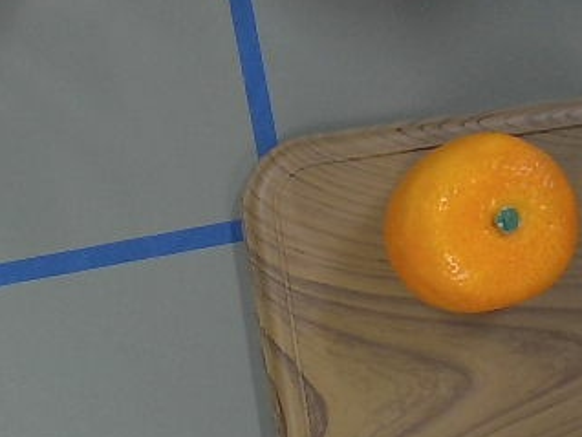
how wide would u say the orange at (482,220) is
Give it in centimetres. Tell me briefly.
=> The real width of the orange at (482,220) is roughly 7.3 centimetres.
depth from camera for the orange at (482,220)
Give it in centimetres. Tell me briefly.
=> The camera sees the orange at (482,220) at a depth of 31.8 centimetres.
